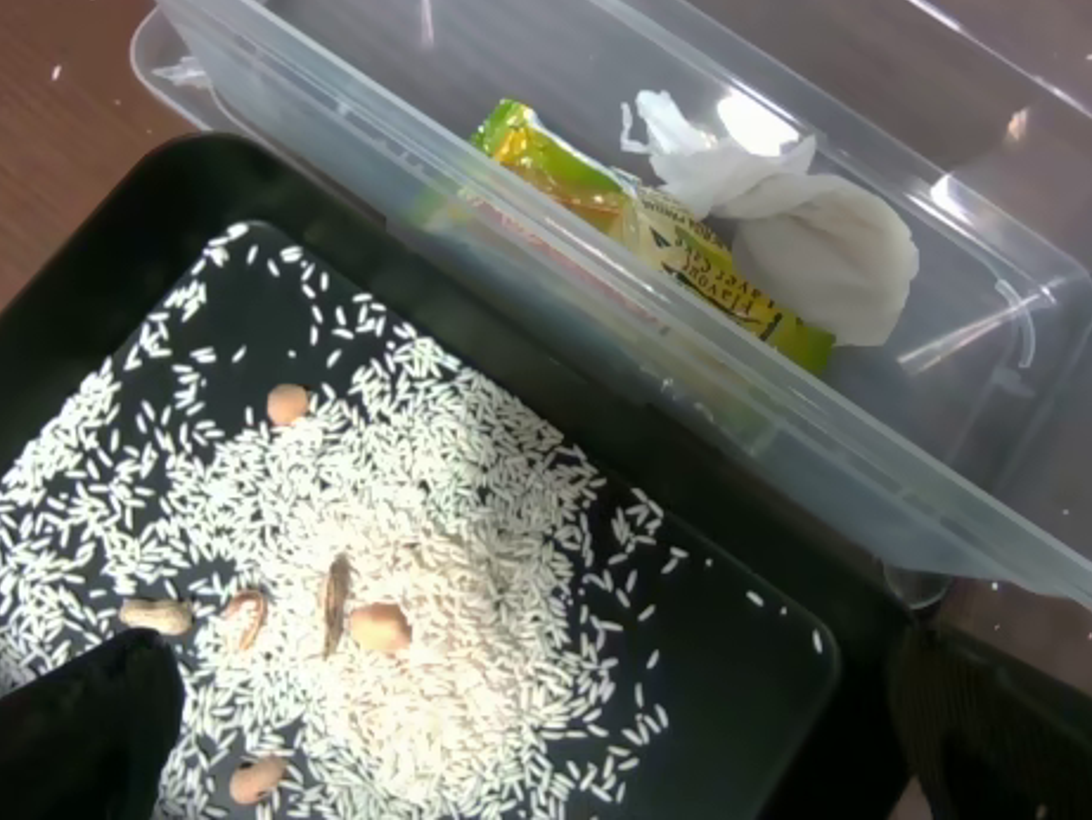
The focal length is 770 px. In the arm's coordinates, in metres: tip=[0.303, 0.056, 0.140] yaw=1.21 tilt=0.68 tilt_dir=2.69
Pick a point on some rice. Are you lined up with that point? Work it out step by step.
Rice: at (406, 586)
Spot straight below the gripper: (488, 610)
Offset right in the image ~ -0.025 m
Offset up in the image ~ 0.007 m
Image right, in the arm's axes = (cos(yaw), sin(yaw)) = (cos(1.21), sin(1.21)) = (0.353, 0.936)
Image up, in the arm's axes = (-sin(yaw), cos(yaw)) = (-0.936, 0.353)
Move = offset right * image right + offset up * image up = -0.025 * (0.353, 0.936) + 0.007 * (-0.936, 0.353) = (-0.015, -0.021) m
Goal = tip + move = (0.303, 0.056) + (-0.015, -0.021) = (0.288, 0.035) m
Length of the move = sqrt((-0.015)**2 + (-0.021)**2) = 0.026 m
Lined up (within 0.02 m)? 0.026 >= 0.02, so no
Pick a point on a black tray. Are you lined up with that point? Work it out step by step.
Black tray: at (48, 299)
Spot straight below the gripper: (488, 610)
Offset right in the image ~ -0.130 m
Offset up in the image ~ 0.086 m
Image right, in the arm's axes = (cos(yaw), sin(yaw)) = (cos(1.21), sin(1.21)) = (0.353, 0.936)
Image up, in the arm's axes = (-sin(yaw), cos(yaw)) = (-0.936, 0.353)
Move = offset right * image right + offset up * image up = -0.130 * (0.353, 0.936) + 0.086 * (-0.936, 0.353) = (-0.126, -0.091) m
Goal = tip + move = (0.303, 0.056) + (-0.126, -0.091) = (0.177, -0.035) m
Length of the move = sqrt((-0.126)**2 + (-0.091)**2) = 0.155 m
Lined up (within 0.02 m)? 0.155 >= 0.02, so no
